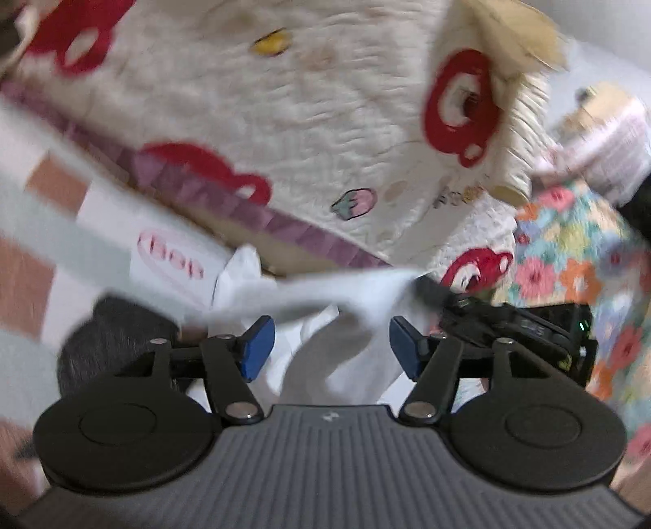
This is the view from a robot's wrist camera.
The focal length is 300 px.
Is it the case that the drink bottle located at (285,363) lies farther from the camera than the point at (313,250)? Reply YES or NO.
I can't find the drink bottle in this picture.

